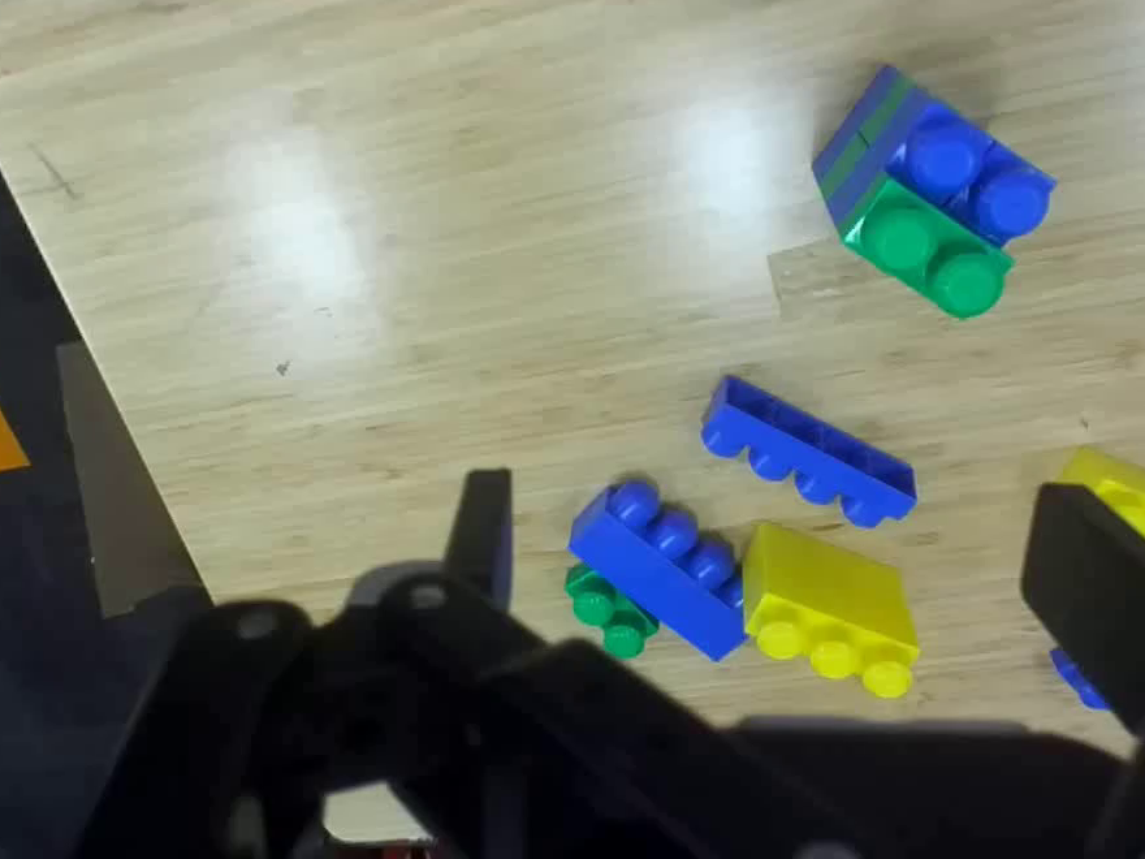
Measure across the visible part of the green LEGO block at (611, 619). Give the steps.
Actual span: about 6.3 cm
Opposite edges: (565, 583), (643, 644)
Apparent span = sqrt((643 - 565)^2 + (644 - 583)^2) = 99 px
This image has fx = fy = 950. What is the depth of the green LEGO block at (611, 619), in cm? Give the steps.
Distance from the camera = focal length * actual span / apparent span = 950 * 6.3 / 99 = 60.5 cm
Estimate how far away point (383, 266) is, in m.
0.56
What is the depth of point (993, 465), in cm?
57.3
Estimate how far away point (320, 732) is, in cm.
11.0
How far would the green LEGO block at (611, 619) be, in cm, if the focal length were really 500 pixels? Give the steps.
Distance from the camera = focal length * actual span / apparent span = 500 * 6.3 / 99 = 31.8 cm
